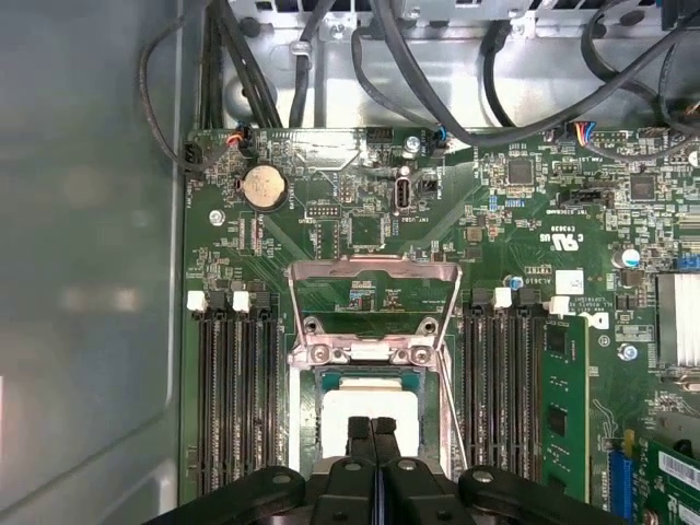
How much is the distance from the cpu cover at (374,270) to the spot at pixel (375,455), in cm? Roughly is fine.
approximately 10 centimeters
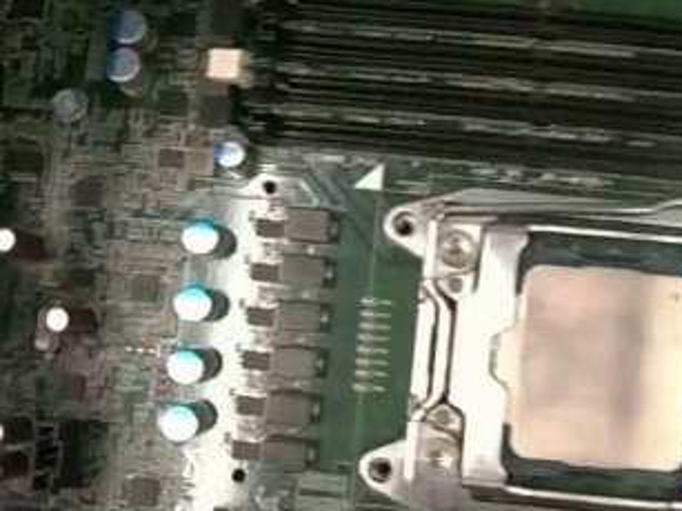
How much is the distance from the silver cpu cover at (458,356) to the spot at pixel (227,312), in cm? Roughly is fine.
approximately 5 centimeters
